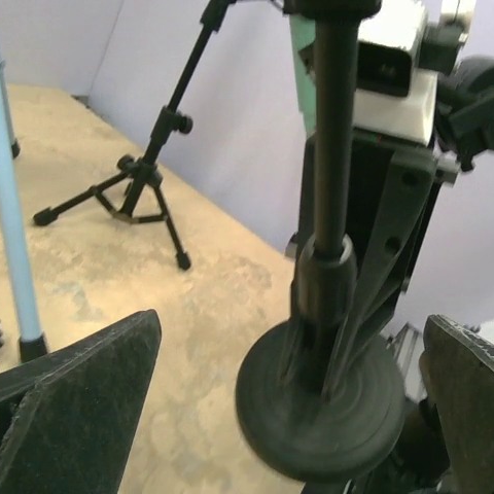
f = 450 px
Input: If this photo were rotated 90 degrees clockwise, would the tripod holder at (138, 169) end up nearer the top or bottom?
Output: top
Input: Would a small pan to the left move the tripod holder at (138, 169) closer to the edge of the picture?
Output: no
